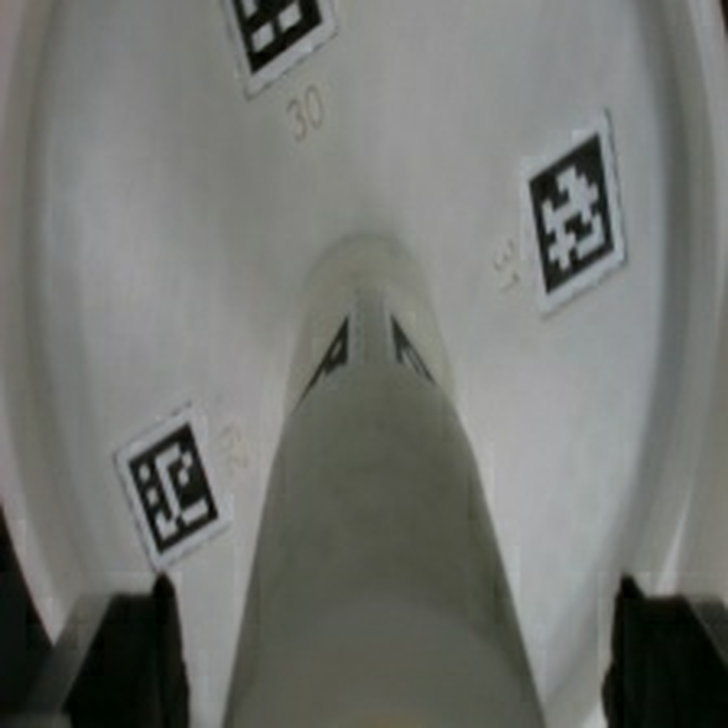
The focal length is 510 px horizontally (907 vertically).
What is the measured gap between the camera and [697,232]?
14.6cm

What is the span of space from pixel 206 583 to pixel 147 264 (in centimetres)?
6.0

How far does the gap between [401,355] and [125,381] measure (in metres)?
0.091

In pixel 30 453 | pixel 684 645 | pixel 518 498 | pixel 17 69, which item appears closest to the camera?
pixel 684 645

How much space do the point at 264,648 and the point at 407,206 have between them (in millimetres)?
98

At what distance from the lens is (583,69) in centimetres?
14.0

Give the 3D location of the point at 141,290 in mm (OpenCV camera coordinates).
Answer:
(-64, -11, 146)

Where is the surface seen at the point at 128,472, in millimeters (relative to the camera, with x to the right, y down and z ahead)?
(-73, 20, 157)

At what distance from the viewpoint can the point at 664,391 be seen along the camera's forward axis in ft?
0.520

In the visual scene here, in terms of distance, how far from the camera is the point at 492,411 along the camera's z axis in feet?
0.522

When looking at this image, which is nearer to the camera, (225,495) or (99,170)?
(99,170)

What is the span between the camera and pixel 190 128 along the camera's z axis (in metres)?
0.138

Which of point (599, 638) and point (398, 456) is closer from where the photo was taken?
point (398, 456)

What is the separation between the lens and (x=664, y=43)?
0.450 ft

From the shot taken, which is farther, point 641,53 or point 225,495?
point 225,495

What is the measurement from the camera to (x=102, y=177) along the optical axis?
13.9cm

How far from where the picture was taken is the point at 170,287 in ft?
0.480

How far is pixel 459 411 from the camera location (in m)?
0.159

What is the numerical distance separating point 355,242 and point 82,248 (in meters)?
0.075

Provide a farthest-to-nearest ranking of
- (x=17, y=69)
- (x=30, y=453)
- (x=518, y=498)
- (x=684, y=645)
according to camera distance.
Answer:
(x=518, y=498)
(x=30, y=453)
(x=17, y=69)
(x=684, y=645)

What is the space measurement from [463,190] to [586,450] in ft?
0.206

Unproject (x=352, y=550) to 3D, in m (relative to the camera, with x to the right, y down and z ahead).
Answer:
(-0.002, 0.013, 0.063)

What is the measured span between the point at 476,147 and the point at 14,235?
0.124 metres
